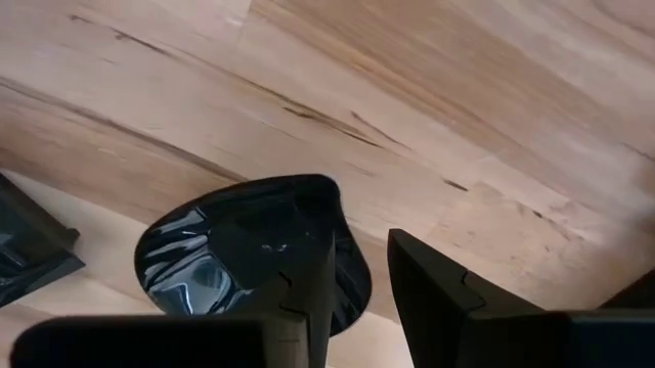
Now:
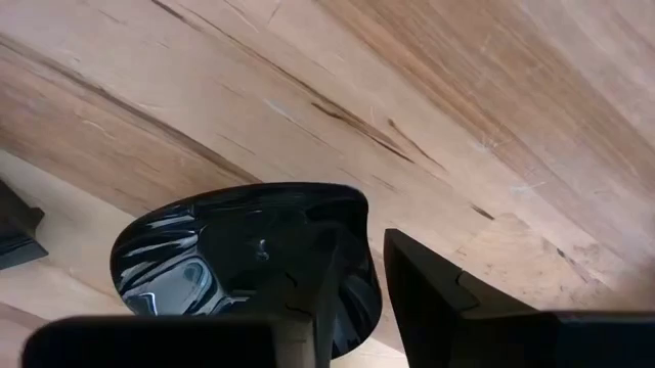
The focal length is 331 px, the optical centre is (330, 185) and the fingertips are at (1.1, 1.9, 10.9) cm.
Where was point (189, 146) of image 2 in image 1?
[187, 159]
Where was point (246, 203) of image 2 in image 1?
[240, 202]
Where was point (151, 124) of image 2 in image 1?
[154, 144]
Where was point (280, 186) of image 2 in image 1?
[266, 182]
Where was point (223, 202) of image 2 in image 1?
[220, 203]
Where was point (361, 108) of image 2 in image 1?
[327, 106]
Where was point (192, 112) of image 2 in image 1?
[186, 130]
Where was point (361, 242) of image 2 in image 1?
[340, 221]
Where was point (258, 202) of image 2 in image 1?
[251, 200]
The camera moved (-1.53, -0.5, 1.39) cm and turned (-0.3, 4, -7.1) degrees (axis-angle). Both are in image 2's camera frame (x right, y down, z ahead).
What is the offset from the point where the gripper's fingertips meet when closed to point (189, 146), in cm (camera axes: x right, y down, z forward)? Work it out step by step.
Match in image 1: (187, 159)
Lens distortion: small
With the camera's turn undone = (187, 159) rotated by (0.3, -4, 7.1) degrees = (163, 137)
Shift in x = 163 - 189 = -26 px
Pixels from centre = 163 - 330 = -167 px
Depth = (focal length · move right - pixels from centre · move ahead) / shift = (331 · (-1.53) - (-167) · 1.39) / (-26) = (-506.43 - (-232.13)) / (-26) = -274.3 / (-26) = 10.6 cm
Right of the camera = (x - centre x) · depth / focal length = (189 - 330) · 10.6 / 331 = -4.5 cm
Down from the camera = (y - centre y) · depth / focal length = (146 - 185) · 10.6 / 331 = -1.2 cm
Offset = (right, down, depth) - fingertips = (-4.5, -1.2, 10.6) - (1.1, 1.9, 10.9) = (-5.6, -3.1, -0.3) cm
Between the fingers? no
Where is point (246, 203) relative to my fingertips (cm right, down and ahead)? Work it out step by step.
Match in image 1: (240, 202)
Lens distortion: small
With the camera's turn undone = (240, 202) rotated by (0.3, -4, 7.1) degrees = (213, 188)
Shift in x = 213 - 246 = -33 px
Pixels from centre = 213 - 330 = -117 px
Depth = (focal length · move right - pixels from centre · move ahead) / shift = (331 · (-1.53) - (-117) · 1.39) / (-33) = (-506.43 - (-162.63)) / (-33) = -343.8 / (-33) = 10.4 cm
Right of the camera = (x - centre x) · depth / focal length = (246 - 330) · 10.4 / 331 = -2.6 cm
Down from the camera = (y - centre y) · depth / focal length = (203 - 185) · 10.4 / 331 = 0.6 cm
Offset = (right, down, depth) - fingertips = (-2.6, 0.6, 10.4) - (1.1, 1.9, 10.9) = (-3.7, -1.3, -0.5) cm
Between the fingers? maybe
